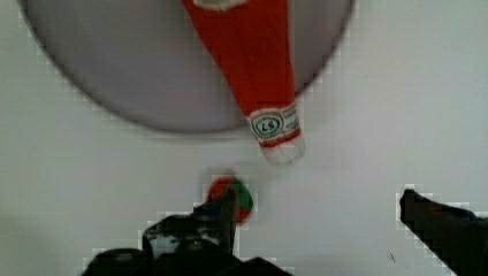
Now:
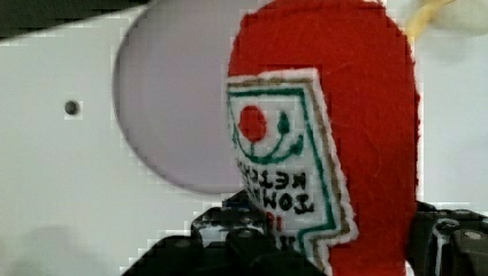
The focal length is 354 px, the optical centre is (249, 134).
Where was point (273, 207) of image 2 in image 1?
moved
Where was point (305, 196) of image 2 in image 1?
moved
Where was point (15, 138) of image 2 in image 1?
out of view
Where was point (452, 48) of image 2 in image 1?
out of view
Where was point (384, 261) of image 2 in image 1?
moved
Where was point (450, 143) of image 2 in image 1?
out of view
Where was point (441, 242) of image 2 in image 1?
on the gripper
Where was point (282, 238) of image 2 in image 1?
moved
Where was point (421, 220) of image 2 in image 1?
on the gripper
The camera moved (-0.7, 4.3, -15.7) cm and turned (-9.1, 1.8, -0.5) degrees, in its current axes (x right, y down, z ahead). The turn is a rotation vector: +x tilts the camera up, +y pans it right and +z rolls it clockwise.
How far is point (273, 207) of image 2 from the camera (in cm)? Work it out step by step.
Match in image 1: it moved, so can't triangulate
Estimated depth ≈ 12.6 cm
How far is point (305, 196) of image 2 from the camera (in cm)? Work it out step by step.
Match in image 1: it moved, so can't triangulate
Estimated depth ≈ 12.4 cm
